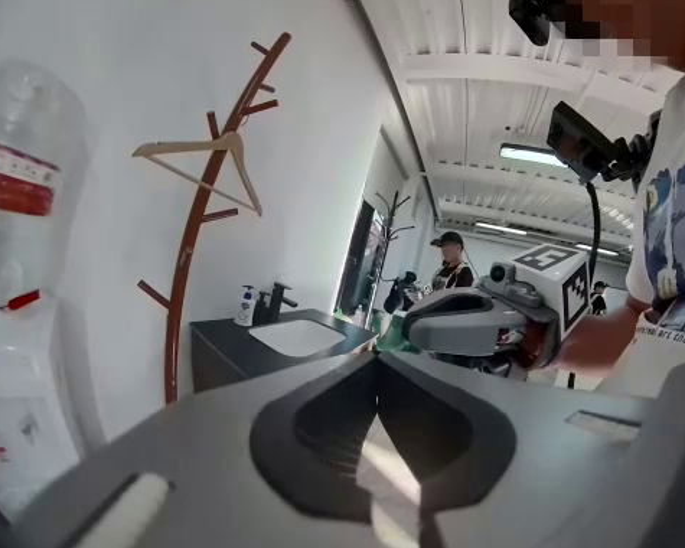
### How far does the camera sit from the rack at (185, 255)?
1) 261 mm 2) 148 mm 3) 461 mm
3) 461 mm

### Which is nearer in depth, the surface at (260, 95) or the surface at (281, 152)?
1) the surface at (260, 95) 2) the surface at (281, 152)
1) the surface at (260, 95)

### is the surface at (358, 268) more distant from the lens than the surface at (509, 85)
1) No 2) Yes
2) Yes

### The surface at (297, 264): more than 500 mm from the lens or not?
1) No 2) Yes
2) Yes

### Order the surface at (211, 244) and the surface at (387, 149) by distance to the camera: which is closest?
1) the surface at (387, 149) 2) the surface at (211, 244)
2) the surface at (211, 244)

